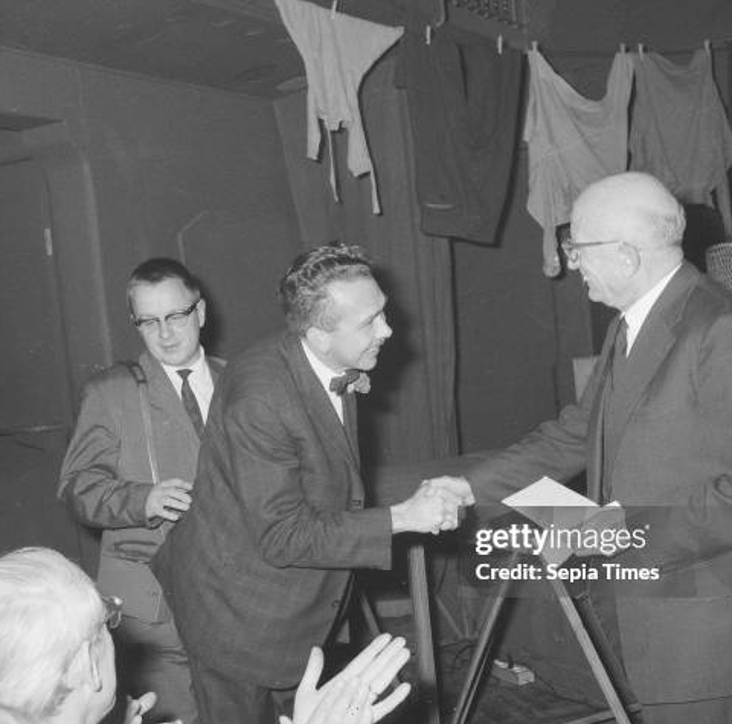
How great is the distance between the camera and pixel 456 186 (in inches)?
213

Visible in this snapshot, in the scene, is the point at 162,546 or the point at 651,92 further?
the point at 651,92

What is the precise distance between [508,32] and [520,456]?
4.46m

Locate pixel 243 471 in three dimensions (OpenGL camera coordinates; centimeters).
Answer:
(-33, -30, -246)

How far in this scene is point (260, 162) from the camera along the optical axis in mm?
5900

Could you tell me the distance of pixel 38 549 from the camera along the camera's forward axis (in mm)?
1675

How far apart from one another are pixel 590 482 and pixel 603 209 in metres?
0.74

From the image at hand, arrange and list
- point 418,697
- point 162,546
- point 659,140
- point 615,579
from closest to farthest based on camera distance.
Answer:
point 615,579
point 162,546
point 418,697
point 659,140

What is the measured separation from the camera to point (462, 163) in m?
5.43

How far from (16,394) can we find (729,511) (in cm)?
426

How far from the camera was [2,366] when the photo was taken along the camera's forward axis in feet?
17.3

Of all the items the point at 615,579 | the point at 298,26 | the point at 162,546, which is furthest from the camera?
the point at 298,26

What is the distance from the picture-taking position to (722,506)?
207cm

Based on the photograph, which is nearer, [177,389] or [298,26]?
[177,389]

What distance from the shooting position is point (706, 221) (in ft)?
21.5

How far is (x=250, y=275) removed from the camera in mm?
5766

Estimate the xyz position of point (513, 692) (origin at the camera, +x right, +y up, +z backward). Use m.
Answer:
(0.72, -1.63, -4.44)

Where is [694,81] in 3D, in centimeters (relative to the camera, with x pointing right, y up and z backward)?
(231, 197, -649)

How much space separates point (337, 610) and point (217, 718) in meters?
0.47

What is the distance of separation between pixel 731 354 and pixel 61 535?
401 centimetres

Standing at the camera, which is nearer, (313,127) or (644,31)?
(313,127)

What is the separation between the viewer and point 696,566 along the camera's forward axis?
2.18m

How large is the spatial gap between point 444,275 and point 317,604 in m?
3.34
